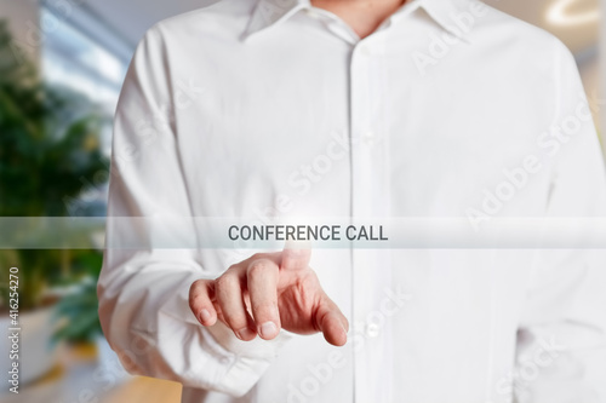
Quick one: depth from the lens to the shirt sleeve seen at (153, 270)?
1.08 m.
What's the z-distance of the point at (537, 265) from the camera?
1.15 m.
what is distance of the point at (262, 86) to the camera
1.16 m.
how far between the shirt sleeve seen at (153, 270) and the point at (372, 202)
0.25 m.
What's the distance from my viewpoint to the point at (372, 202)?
1.13 m.
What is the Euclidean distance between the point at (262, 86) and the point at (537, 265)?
0.37 m.
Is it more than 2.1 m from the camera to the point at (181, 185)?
No.
